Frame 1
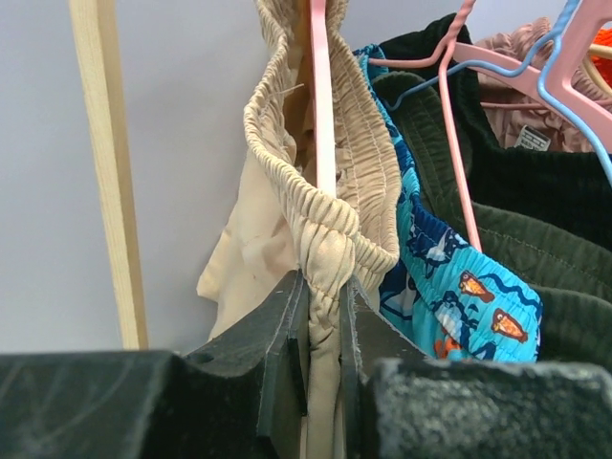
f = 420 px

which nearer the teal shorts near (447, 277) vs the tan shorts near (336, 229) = The tan shorts
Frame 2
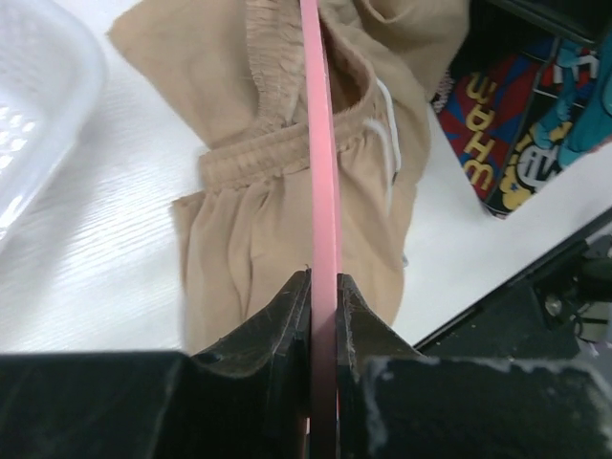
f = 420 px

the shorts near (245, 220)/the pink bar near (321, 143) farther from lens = The shorts
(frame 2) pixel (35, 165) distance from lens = 24.5 centimeters
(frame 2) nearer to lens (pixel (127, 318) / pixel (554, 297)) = Pixel (127, 318)
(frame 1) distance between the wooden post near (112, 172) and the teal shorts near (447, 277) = 19.5 centimeters
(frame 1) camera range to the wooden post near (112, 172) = 24.8 centimeters
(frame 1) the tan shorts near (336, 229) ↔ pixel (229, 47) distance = 33.7 centimeters
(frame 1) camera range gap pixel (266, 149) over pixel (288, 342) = 6.0 centimeters
